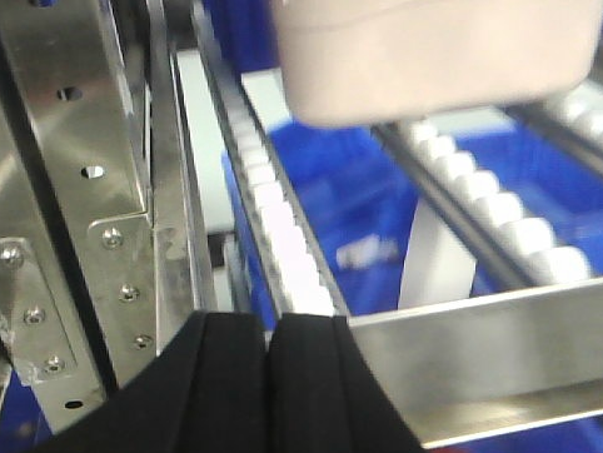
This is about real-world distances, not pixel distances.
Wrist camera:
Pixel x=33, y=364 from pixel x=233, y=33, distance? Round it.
approximately 48 centimeters

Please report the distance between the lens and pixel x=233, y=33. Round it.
approximately 74 centimeters

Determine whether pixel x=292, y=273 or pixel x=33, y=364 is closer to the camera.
pixel x=292, y=273

